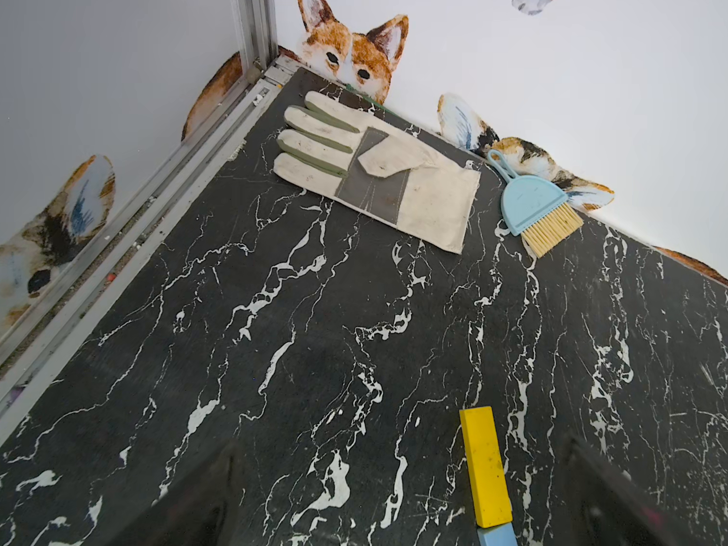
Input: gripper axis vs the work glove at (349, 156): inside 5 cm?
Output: no
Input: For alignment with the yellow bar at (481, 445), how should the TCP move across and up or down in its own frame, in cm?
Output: In the gripper frame, pointing the fingers straight at the yellow bar at (481, 445) calls for a shift of 7.1 cm to the right and 18.4 cm down.
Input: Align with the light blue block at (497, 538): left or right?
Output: Right for the light blue block at (497, 538).
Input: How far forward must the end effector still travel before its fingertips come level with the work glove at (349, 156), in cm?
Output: 35.7 cm forward.
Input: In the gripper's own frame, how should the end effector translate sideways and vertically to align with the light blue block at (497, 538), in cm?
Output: The gripper should go 7.9 cm to the right and 22.7 cm down.
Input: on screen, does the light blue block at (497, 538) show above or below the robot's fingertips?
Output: In the picture, the light blue block at (497, 538) is below the robot's fingertips.
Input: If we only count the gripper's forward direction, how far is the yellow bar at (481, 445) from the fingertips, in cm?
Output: Approximately 14.0 cm.
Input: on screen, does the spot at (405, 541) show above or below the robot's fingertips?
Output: In the image, the spot at (405, 541) is below the robot's fingertips.
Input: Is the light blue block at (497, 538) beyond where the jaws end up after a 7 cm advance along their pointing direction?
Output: yes
